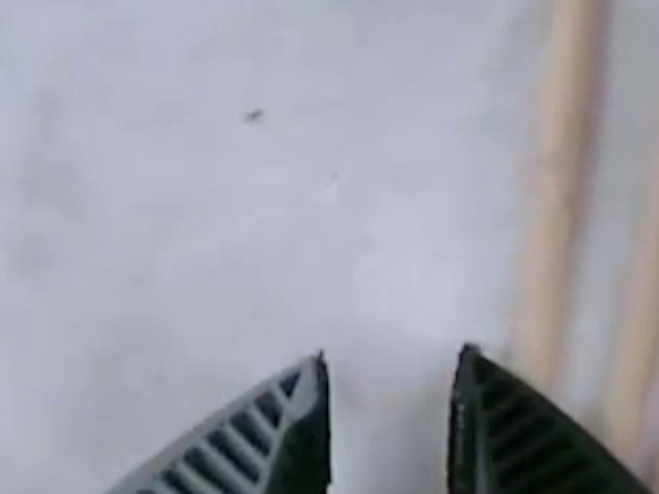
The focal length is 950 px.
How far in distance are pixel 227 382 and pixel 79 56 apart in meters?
0.050

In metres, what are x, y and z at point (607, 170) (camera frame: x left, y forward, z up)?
(-0.035, 0.119, 0.010)

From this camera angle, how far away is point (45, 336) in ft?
0.472

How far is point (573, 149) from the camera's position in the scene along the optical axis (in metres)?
0.119

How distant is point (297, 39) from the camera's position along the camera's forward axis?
0.400ft

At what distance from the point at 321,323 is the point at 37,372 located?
45mm

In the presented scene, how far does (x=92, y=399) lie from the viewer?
14.6 centimetres

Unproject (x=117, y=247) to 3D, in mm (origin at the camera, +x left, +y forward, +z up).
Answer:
(30, 137, 0)

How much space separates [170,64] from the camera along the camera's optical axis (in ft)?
0.415

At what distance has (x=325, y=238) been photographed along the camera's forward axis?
130 millimetres

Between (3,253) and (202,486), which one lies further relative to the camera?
(3,253)

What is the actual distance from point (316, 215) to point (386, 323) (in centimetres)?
1.8

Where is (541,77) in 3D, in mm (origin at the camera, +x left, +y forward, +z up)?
(-26, 117, 21)

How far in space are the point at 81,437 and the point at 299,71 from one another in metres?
0.067

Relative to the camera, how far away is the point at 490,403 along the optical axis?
0.119 metres

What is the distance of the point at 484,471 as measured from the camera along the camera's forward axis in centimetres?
10.5

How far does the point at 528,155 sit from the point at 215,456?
0.174ft

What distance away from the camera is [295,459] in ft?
0.357

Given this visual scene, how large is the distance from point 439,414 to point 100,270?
5.2 cm
